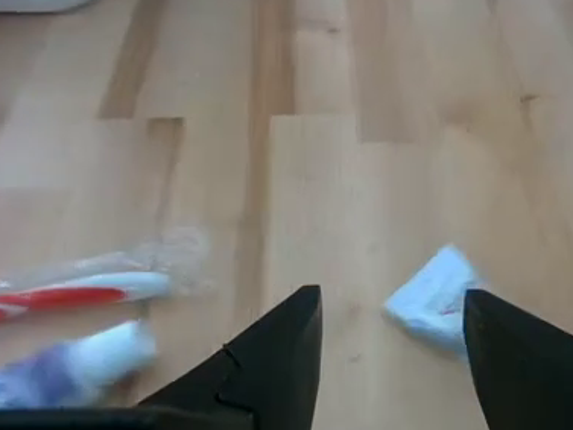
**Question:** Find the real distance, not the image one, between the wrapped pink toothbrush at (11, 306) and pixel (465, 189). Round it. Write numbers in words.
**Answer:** Nineteen centimetres

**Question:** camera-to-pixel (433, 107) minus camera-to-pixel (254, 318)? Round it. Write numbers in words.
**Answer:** Six centimetres

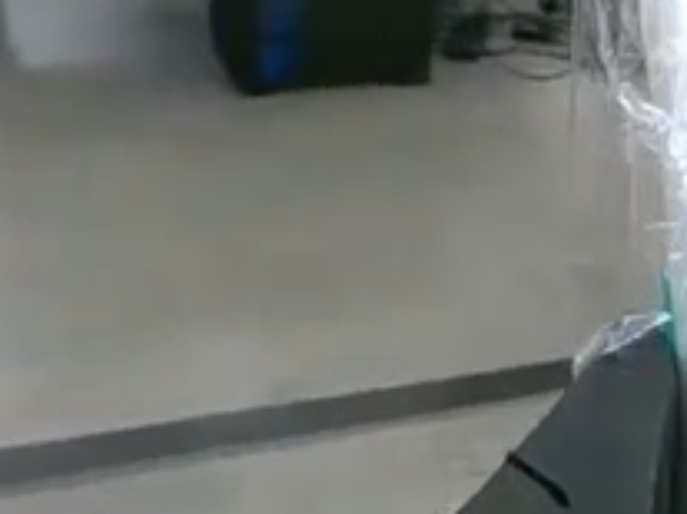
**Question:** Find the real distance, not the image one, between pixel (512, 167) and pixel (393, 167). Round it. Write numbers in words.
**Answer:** Twenty-four centimetres

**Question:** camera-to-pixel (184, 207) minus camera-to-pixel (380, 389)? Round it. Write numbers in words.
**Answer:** Forty-four centimetres

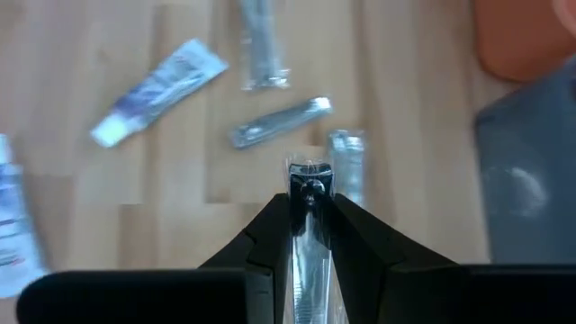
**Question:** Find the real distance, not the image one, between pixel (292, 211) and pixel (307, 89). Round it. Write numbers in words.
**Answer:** Sixteen centimetres

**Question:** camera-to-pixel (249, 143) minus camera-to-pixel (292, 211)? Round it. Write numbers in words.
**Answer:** Twelve centimetres

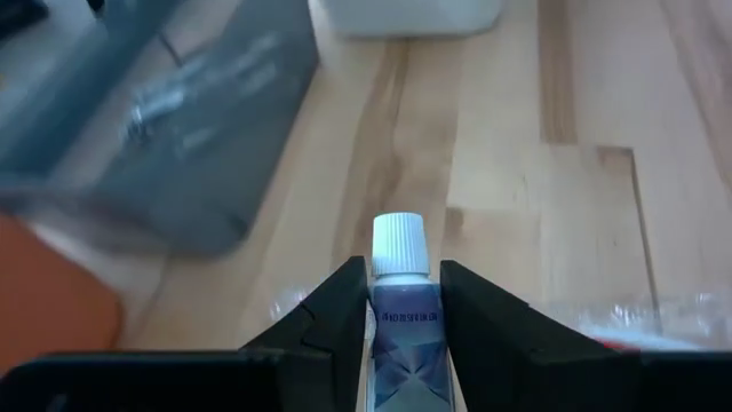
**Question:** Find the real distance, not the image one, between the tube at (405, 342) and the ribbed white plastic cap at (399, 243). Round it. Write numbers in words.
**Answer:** Three centimetres

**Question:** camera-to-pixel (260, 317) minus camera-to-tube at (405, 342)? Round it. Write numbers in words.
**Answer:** Eight centimetres

